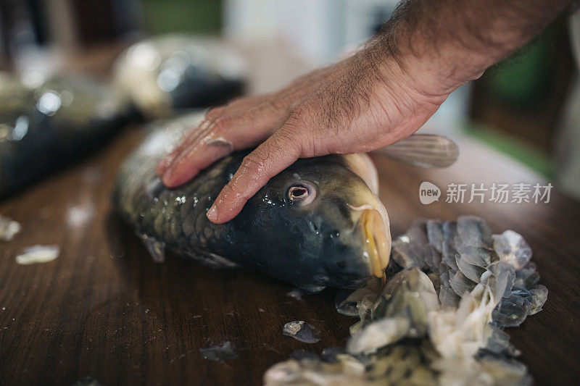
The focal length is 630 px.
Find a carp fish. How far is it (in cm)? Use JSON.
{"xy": [270, 224], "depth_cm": 35.2}
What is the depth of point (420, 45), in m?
0.340
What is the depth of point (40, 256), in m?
0.449
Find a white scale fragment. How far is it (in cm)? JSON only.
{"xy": [38, 255], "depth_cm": 45.1}
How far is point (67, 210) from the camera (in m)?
0.525
